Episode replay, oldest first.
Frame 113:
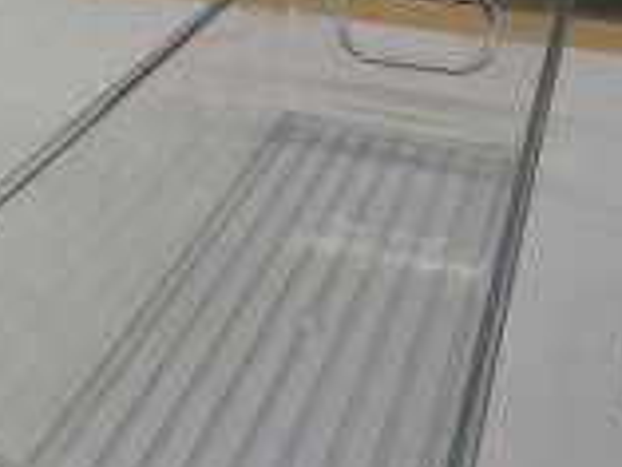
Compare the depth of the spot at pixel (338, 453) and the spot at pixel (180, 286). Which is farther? Farther: the spot at pixel (180, 286)
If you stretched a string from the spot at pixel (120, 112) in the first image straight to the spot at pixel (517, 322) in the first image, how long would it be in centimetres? Straight line: 13cm.
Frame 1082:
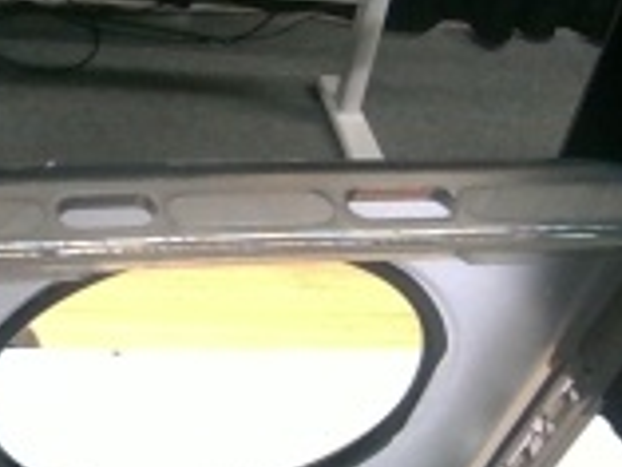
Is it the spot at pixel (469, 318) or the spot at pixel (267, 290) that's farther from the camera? The spot at pixel (267, 290), by depth.
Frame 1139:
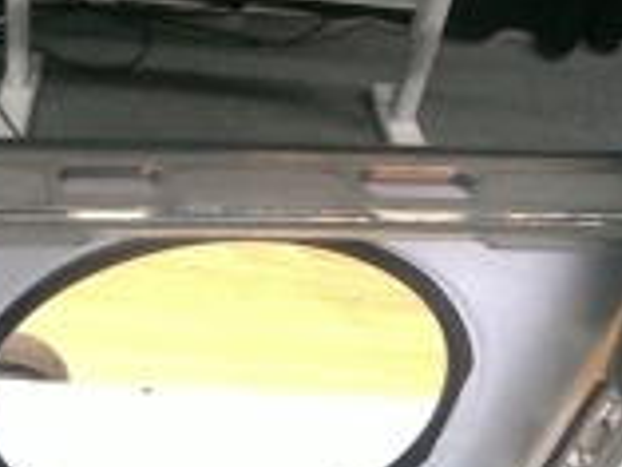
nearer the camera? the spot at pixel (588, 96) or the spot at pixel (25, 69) The spot at pixel (25, 69) is nearer.
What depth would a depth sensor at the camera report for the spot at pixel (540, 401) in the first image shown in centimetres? Roughly 24cm from the viewpoint.
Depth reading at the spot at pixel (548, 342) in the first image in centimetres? Close to 26cm.
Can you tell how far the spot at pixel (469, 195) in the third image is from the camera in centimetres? About 7cm.
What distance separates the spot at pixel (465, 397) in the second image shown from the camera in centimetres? I'd say 9cm.
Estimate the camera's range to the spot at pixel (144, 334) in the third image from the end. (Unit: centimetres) I'd estimate 24cm.
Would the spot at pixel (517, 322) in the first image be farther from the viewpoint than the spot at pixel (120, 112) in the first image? Yes
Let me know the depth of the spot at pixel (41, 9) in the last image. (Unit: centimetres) Around 192cm.
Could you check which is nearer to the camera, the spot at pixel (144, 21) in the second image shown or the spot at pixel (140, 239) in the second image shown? Going with the spot at pixel (140, 239) in the second image shown.
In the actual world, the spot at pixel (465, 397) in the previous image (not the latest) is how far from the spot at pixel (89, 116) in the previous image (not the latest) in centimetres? About 165cm, straight-line.
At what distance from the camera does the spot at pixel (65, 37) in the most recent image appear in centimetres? Maybe 184cm.
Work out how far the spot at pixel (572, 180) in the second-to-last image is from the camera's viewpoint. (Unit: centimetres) I'd estimate 8cm.
